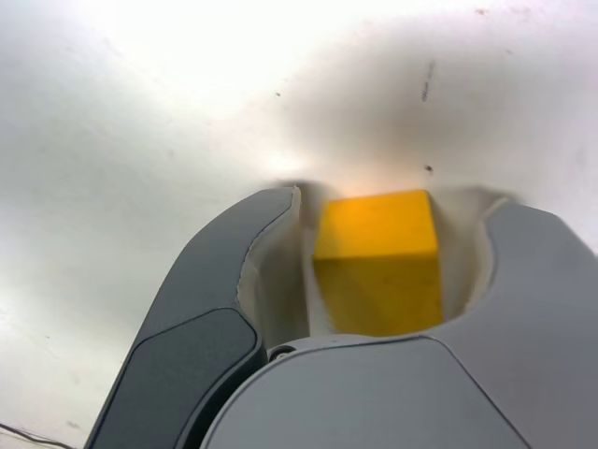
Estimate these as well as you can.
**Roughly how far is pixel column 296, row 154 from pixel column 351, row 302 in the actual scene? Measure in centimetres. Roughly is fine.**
Approximately 6 centimetres

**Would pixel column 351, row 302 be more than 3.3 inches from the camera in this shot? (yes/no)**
Yes

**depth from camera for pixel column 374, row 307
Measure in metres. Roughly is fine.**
Approximately 0.12 metres

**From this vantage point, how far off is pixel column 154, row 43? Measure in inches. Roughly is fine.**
Approximately 5 inches

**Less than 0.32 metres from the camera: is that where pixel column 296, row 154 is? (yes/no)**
Yes

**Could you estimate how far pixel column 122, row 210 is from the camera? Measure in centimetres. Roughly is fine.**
Approximately 18 centimetres

